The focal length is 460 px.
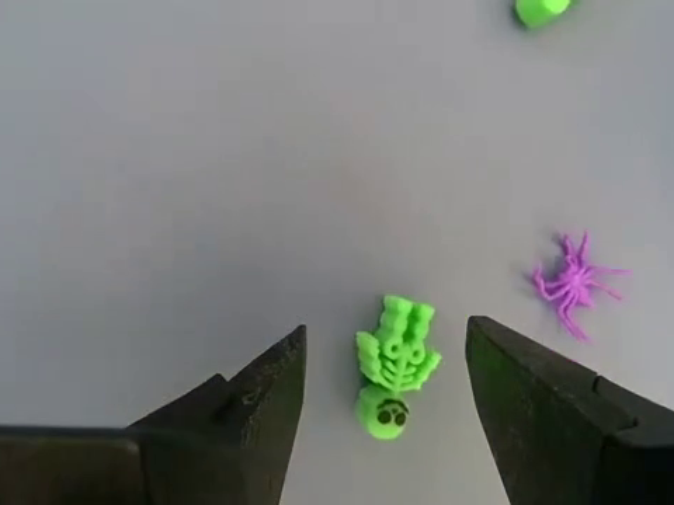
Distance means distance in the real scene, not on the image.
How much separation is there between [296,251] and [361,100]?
44mm

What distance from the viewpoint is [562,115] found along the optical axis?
147 mm

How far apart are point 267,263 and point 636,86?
14.3 centimetres

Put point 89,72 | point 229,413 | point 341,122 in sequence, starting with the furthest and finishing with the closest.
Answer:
1. point 341,122
2. point 89,72
3. point 229,413

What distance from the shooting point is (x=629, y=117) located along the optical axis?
158 millimetres

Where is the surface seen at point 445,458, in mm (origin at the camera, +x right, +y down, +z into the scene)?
(33, 63, 138)

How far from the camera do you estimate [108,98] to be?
10.2 centimetres

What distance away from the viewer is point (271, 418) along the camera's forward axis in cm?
7.0

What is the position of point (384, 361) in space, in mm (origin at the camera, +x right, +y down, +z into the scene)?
(12, 28, 115)

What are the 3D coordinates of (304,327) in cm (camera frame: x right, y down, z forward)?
(-0.8, 1.8, 10.7)

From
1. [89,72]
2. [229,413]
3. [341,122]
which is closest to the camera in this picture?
[229,413]

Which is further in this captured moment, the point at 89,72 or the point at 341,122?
the point at 341,122

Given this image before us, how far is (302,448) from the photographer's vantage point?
0.122 metres

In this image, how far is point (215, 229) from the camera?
0.111m

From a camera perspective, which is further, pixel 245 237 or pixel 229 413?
pixel 245 237

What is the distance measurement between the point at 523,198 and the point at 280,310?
0.275 ft

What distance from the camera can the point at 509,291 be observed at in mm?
143

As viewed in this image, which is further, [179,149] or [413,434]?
[413,434]

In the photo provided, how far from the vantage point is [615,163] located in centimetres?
15.7

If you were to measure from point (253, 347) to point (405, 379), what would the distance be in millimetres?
40

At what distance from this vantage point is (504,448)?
8.5 cm

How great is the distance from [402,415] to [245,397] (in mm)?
65
